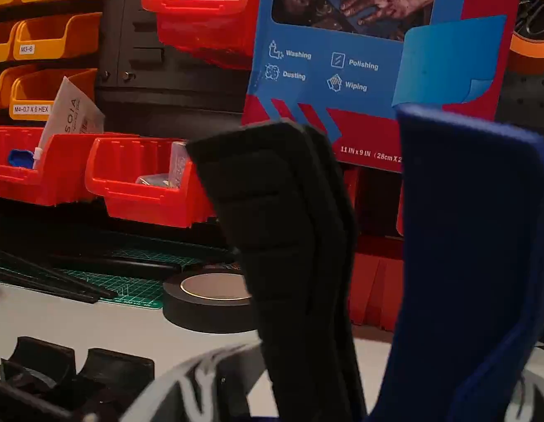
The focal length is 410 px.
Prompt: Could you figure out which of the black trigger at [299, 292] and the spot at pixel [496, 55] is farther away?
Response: The spot at pixel [496, 55]

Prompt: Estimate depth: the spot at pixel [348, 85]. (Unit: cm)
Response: 28.0 cm

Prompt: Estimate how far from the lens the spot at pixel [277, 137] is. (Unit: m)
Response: 0.082 m

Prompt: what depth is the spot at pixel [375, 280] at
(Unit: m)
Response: 0.360 m

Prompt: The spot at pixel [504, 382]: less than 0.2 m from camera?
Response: Yes

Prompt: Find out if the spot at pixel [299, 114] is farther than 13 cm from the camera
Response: Yes

